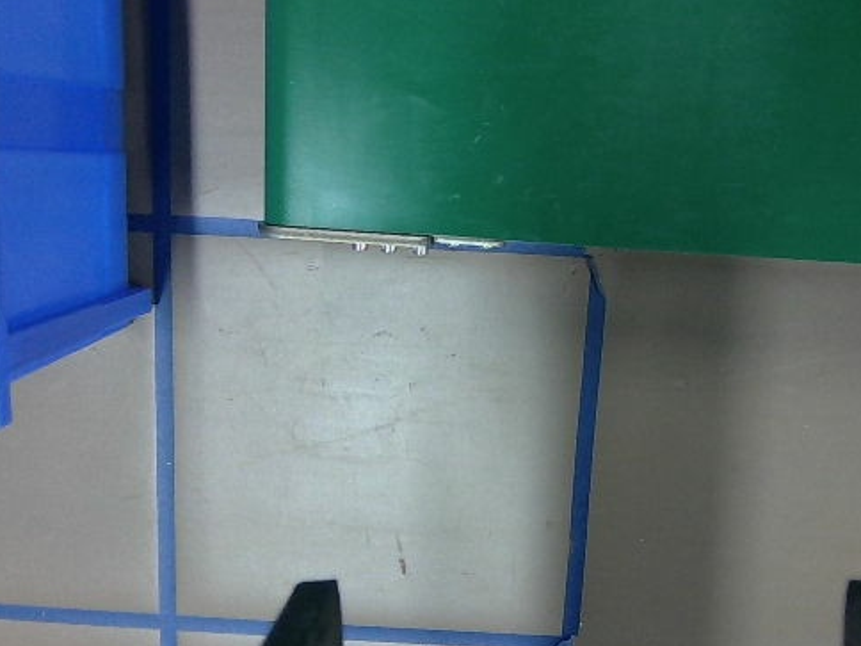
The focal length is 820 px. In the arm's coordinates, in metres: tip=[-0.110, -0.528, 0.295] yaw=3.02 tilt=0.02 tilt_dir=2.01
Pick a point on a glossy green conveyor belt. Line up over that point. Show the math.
Glossy green conveyor belt: pixel (498, 66)
Spot straight below the gripper: (555, 330)
Error right in the image ~ -0.024 m
Error up in the image ~ 0.134 m
Image right, in the arm's axes = (cos(yaw), sin(yaw)) = (cos(3.02), sin(3.02)) = (-0.993, 0.121)
Image up, in the arm's axes = (-sin(yaw), cos(yaw)) = (-0.121, -0.993)
Move = error right * image right + error up * image up = -0.024 * (-0.993, 0.121) + 0.134 * (-0.121, -0.993) = (0.008, -0.136) m
Target = tip + move = (-0.110, -0.528) + (0.008, -0.136) = (-0.102, -0.664) m
Length of the move = sqrt(0.008**2 + (-0.136)**2) = 0.136 m
Lined up before moving (within 0.02 m)? 0.136 >= 0.02, so no
